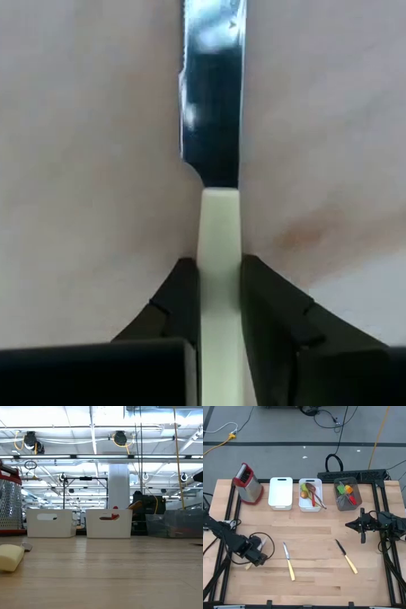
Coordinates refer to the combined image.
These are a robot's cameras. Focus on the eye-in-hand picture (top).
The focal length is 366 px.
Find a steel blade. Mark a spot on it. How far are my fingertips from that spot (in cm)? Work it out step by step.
Where the fingertips would meet: at (219, 270), depth ≈ 11.0 cm
Steel blade: at (211, 101), depth ≈ 9.7 cm
Ahead = object depth − fingertip depth = 9.7 − 11.0 = -1.3 cm
Right of the fingertips ≈ -0.3 cm
Down from the fingertips ≈ -4.7 cm
Straight-line distance = √(ahead² + right² + down²) = √((-1.3)² + (-0.3)² + (-4.7)²) = 4.9 cm
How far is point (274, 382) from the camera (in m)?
0.072
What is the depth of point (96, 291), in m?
0.120
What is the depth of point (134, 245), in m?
0.116
